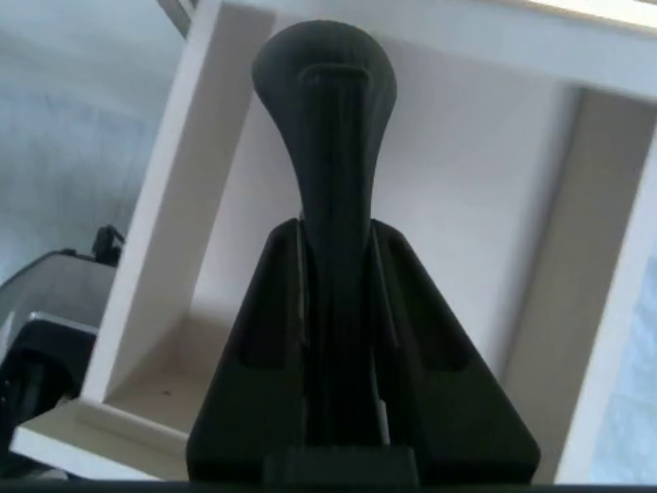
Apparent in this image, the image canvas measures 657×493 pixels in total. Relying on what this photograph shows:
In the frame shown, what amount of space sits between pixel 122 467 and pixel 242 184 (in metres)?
0.283

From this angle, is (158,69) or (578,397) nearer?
(578,397)

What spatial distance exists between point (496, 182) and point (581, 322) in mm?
163

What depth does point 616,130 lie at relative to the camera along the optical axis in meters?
0.404

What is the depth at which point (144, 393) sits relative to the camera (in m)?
0.389

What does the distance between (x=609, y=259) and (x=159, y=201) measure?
1.162 feet

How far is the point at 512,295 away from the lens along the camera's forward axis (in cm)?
47.4

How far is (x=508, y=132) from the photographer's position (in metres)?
0.477

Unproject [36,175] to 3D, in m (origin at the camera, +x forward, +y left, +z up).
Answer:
(0.941, 0.640, 0.155)

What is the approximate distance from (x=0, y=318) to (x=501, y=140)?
2.371 ft

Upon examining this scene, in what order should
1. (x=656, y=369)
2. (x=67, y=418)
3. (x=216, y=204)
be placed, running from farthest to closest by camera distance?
(x=656, y=369) → (x=216, y=204) → (x=67, y=418)

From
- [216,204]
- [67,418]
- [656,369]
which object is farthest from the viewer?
[656,369]

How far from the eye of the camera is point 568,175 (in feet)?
1.507

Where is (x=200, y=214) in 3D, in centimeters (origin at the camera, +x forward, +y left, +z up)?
(42.6, 12.4, 3.1)

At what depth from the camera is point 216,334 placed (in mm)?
482

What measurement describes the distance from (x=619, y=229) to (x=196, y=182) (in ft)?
1.147

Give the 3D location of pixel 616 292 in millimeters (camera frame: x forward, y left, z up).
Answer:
(356, -220, -35)

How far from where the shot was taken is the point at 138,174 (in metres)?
0.914

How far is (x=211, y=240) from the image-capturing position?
478 millimetres

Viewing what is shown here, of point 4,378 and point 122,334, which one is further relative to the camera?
point 4,378

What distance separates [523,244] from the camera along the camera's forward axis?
1.555 ft

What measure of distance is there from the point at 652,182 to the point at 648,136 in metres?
0.037
